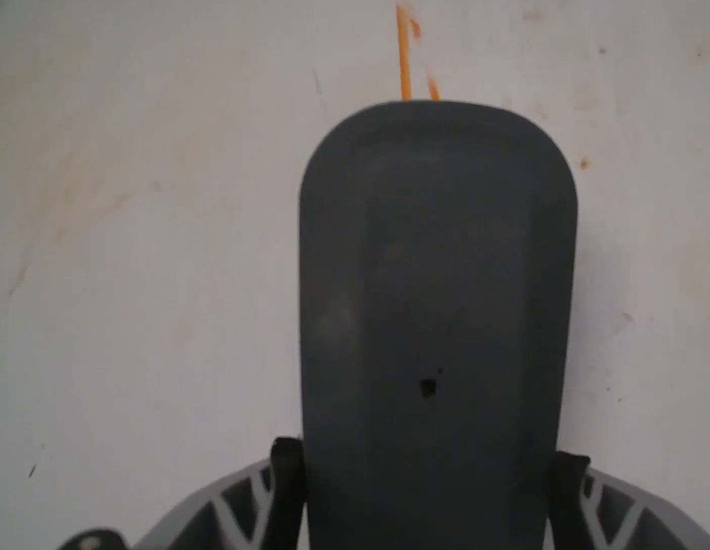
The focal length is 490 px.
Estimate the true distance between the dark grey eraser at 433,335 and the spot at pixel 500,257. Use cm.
roughly 2.1 centimetres

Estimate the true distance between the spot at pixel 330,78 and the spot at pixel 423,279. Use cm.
roughly 5.3 centimetres

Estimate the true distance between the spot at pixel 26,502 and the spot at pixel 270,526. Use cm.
roughly 9.3 centimetres

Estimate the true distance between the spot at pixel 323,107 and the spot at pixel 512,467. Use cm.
roughly 9.3 centimetres

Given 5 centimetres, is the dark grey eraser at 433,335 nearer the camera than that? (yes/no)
no

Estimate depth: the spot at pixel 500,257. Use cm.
Roughly 9.7 centimetres.

